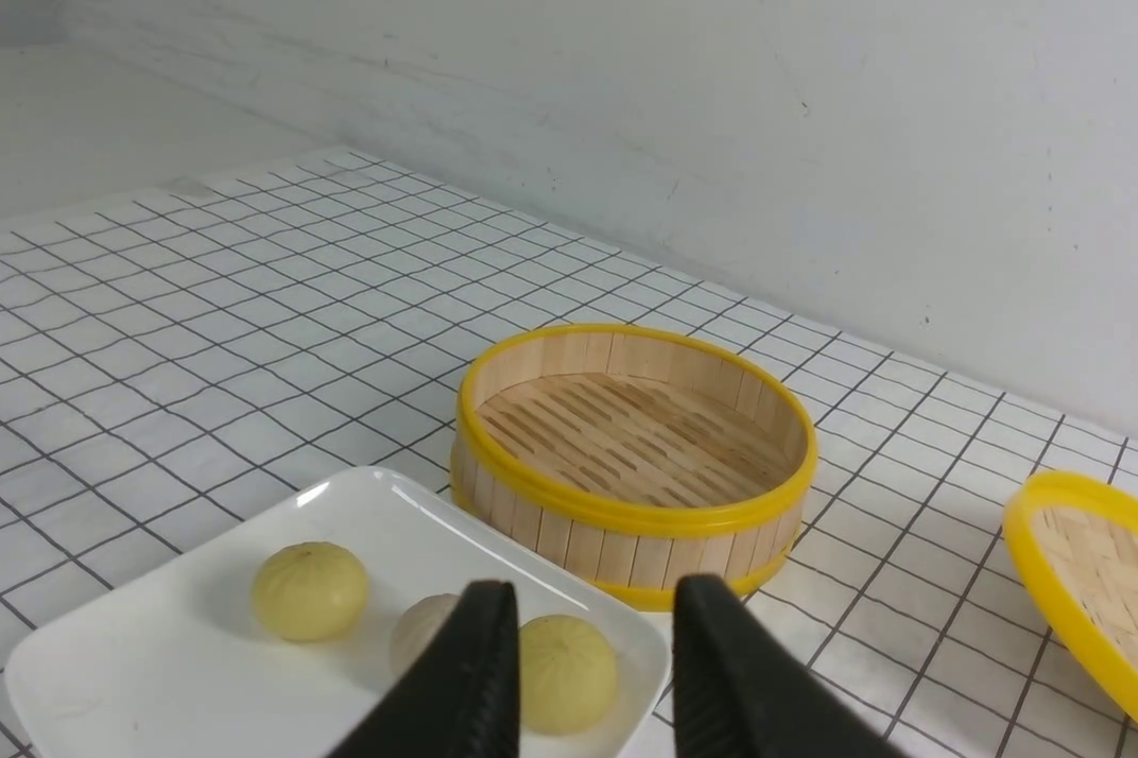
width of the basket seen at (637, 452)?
22.3 centimeters
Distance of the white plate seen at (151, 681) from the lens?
44.6 centimeters
